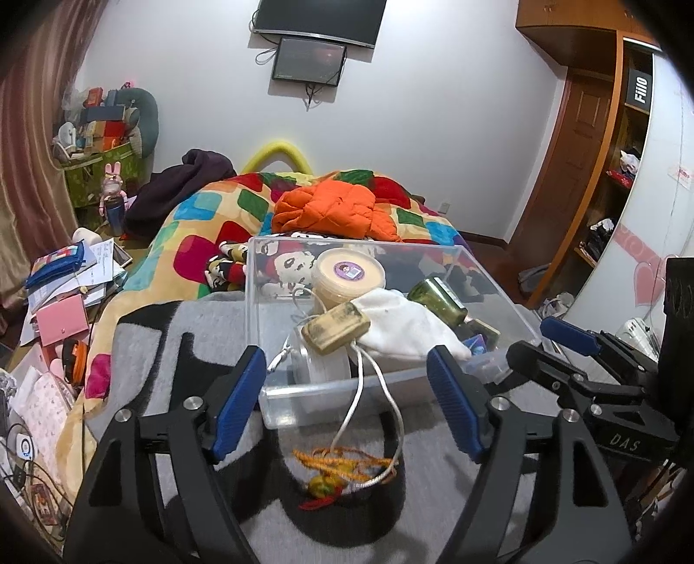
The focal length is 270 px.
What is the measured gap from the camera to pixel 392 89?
138.2cm

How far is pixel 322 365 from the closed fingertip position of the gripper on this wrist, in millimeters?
40

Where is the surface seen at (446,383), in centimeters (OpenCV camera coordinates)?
(3.8, 3.9, 9.1)

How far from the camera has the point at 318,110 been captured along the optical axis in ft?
4.649

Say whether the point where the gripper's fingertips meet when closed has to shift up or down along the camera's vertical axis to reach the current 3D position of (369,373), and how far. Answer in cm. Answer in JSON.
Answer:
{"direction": "down", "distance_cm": 2.4}

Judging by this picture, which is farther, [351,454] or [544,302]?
[544,302]

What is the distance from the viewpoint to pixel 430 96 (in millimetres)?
1434

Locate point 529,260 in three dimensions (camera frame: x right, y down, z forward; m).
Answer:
(1.648, -0.172, 1.999)

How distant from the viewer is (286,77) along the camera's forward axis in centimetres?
117.9

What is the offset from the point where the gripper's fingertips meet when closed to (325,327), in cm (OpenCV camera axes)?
(-1.3, -0.5, 3.2)

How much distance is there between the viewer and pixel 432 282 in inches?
9.72

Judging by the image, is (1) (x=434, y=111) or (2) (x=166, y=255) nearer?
(2) (x=166, y=255)

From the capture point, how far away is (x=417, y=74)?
1.325 meters

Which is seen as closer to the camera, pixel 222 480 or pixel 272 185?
pixel 222 480

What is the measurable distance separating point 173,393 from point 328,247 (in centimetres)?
20.0

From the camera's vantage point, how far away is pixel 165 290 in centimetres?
42.5

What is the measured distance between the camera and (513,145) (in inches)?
67.93

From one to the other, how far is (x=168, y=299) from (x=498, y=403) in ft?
1.696

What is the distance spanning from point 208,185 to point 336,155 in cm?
111.1

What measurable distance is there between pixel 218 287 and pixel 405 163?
1682 millimetres

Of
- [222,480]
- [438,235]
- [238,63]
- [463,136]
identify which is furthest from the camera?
[463,136]

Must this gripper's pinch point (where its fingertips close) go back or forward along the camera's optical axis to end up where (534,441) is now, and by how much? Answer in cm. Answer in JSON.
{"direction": "back", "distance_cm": 7.4}

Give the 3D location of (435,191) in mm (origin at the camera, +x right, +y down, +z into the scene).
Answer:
(695, -700, 1940)

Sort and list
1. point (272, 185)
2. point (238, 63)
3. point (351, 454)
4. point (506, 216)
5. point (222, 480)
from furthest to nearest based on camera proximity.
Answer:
point (506, 216) > point (238, 63) > point (272, 185) > point (351, 454) > point (222, 480)

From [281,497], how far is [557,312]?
1.709m

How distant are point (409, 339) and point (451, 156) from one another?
2007mm

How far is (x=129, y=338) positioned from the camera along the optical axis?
184 mm
